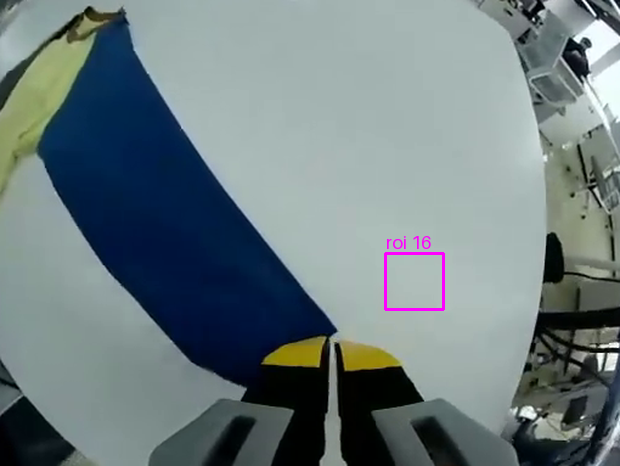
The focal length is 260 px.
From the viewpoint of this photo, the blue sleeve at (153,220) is 15.2 cm away.
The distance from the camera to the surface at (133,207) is 15.0 cm.
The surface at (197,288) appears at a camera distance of 15.0 cm.
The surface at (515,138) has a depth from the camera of 25.8 cm.
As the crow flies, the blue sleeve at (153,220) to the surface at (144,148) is 5.9 cm.
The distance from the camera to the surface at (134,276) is 13.8 cm.
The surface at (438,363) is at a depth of 16.5 cm.
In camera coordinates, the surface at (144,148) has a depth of 15.9 cm.
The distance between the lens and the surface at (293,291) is 16.2 cm.
